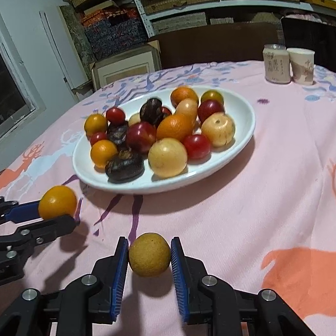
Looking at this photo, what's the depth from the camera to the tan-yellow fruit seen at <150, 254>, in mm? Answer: 103 mm
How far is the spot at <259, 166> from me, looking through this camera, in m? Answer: 0.201 m
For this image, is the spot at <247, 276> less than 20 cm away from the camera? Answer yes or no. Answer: yes
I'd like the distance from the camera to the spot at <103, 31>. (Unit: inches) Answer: 53.7 in
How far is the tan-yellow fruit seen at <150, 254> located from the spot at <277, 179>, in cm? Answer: 14.9 cm
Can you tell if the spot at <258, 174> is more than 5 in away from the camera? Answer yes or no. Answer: yes
